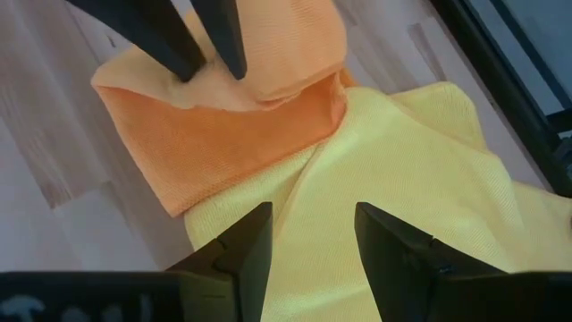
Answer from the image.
- Panning which way, right or left, would bring the yellow towel near [420, 180] through the centre of the view before it exits?
[A] right [B] left
- A
- Which way should the camera pan to push the yellow towel near [420, 180] out of the frame as quickly as possible: right or left?
[A] right [B] left
- B
